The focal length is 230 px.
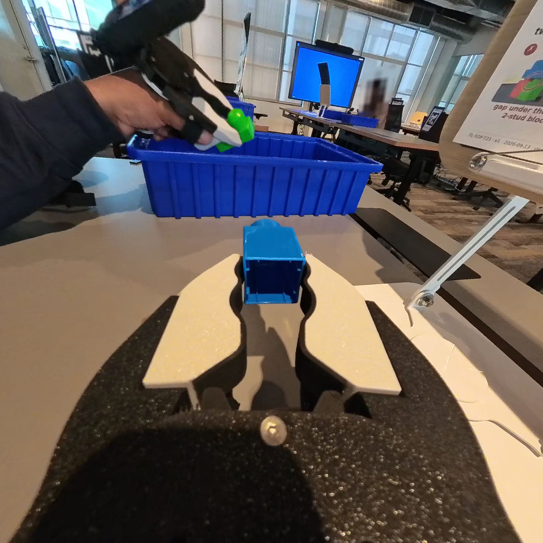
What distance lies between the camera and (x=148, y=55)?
252 millimetres

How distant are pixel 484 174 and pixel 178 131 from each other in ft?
1.205

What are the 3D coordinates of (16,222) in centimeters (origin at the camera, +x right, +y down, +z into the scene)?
(-34.3, -6.5, 30.7)

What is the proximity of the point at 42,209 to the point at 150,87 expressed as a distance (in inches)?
9.79

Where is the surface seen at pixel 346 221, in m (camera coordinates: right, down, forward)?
(0.148, -0.101, 0.454)

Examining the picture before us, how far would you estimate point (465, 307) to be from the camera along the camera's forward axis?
28.5 cm

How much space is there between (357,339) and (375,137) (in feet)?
8.363

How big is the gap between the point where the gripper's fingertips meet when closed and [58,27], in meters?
6.207

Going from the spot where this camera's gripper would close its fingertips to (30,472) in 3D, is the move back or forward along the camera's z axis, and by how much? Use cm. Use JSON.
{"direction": "back", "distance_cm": 2.1}

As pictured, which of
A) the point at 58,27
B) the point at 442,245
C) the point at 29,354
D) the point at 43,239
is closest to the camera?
the point at 29,354

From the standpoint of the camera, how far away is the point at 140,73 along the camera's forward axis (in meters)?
0.269

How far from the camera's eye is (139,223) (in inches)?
13.58

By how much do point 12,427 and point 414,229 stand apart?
0.581m

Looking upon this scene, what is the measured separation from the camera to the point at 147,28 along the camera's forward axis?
9.06 inches

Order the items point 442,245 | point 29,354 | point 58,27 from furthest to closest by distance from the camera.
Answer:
point 58,27 > point 442,245 > point 29,354

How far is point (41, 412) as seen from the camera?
5.72 inches

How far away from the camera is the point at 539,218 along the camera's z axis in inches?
124.63

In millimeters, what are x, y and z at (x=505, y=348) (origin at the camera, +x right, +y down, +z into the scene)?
(246, 81, 239)

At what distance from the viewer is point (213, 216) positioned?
393 millimetres

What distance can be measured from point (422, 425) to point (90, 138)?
395 millimetres

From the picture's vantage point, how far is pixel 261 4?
4936 millimetres

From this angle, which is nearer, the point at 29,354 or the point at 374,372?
the point at 374,372

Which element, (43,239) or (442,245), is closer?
(43,239)

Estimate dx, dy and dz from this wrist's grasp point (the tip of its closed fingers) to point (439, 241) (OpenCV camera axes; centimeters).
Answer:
(31.9, -4.9, 28.9)

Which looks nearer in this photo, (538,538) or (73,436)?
(73,436)

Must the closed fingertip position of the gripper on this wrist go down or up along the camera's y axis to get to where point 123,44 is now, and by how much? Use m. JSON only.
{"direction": "up", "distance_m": 0.231}

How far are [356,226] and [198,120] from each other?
0.315 m
